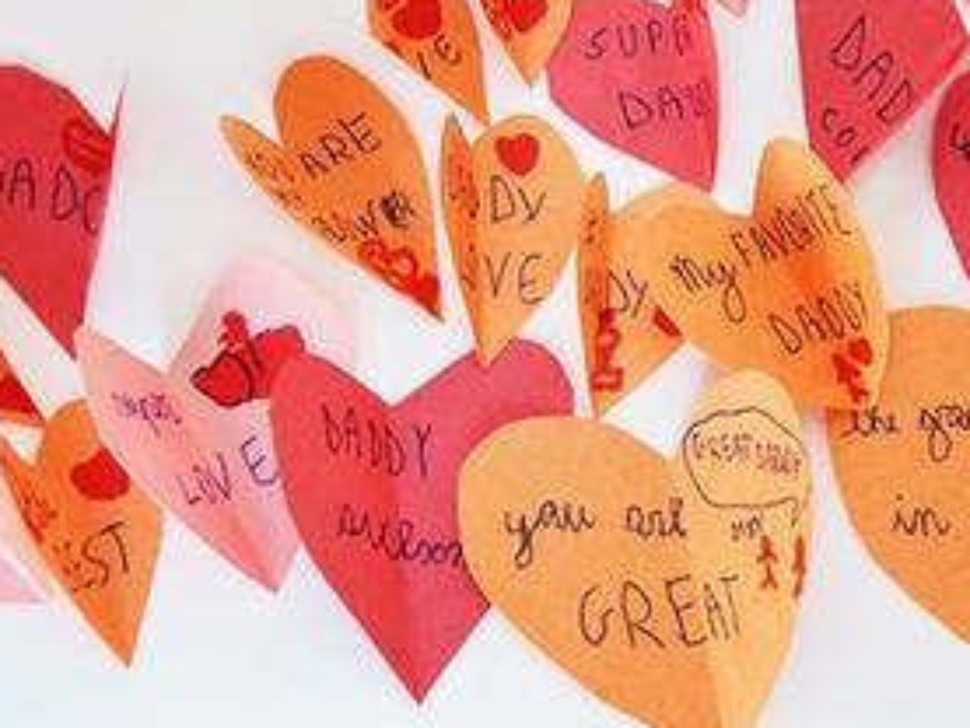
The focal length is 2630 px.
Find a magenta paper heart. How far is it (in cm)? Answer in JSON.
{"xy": [400, 491], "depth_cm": 46.1}
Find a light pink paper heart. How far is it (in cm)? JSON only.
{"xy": [218, 411], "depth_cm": 46.8}
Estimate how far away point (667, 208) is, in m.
0.478
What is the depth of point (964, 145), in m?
0.486
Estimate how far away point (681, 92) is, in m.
0.489
